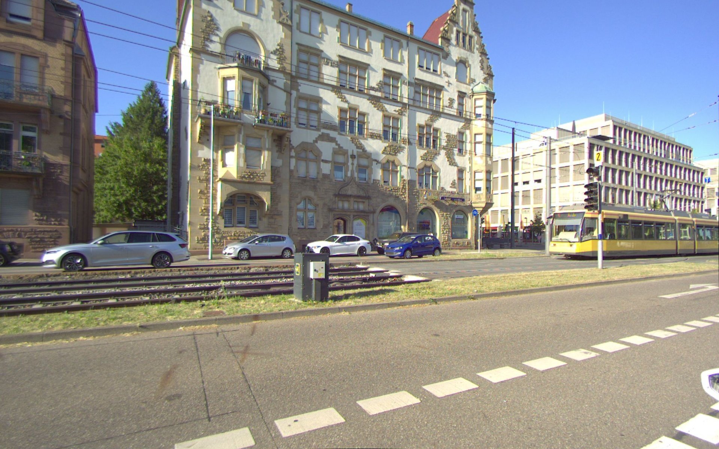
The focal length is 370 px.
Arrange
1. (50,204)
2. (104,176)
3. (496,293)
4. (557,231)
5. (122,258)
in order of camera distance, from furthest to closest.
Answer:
1. (104,176)
2. (557,231)
3. (50,204)
4. (122,258)
5. (496,293)

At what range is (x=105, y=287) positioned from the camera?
9158mm

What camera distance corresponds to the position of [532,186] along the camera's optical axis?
3060 inches

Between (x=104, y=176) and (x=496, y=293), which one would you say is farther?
(x=104, y=176)

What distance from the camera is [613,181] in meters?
74.2

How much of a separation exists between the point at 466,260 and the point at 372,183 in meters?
14.7

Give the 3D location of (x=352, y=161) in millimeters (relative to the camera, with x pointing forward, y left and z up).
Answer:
(29955, 767, 5182)

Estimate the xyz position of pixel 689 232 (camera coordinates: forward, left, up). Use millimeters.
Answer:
(29809, -26503, -454)

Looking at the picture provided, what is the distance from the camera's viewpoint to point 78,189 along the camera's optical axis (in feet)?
75.4

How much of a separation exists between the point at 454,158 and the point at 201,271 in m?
28.7

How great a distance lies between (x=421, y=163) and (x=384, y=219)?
6.22m

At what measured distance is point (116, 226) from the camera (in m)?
41.7

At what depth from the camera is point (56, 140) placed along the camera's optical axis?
789 inches

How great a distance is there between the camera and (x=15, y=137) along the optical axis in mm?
19136

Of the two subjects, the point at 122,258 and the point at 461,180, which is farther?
the point at 461,180

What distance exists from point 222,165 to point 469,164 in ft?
77.8

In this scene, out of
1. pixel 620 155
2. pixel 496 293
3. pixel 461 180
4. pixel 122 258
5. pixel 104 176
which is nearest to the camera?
pixel 496 293

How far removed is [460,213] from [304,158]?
55.8ft

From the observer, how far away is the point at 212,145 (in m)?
24.1

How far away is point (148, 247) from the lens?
550 inches

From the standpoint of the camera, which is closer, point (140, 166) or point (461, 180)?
point (461, 180)

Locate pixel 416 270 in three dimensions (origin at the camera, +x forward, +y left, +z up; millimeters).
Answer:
(13146, -1930, -1484)

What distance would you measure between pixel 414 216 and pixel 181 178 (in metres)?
19.2
